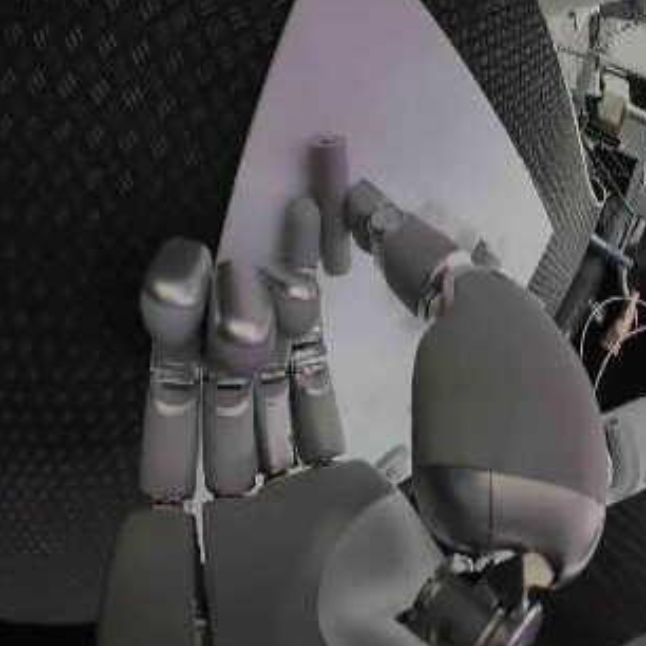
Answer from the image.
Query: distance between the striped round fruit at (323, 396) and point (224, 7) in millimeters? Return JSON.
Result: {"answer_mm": null}
Query: Give a pixel on the small grey upright peg, and its distance along the optical axis in millimeters. Return JSON.
Result: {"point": [332, 201], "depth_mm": 120}
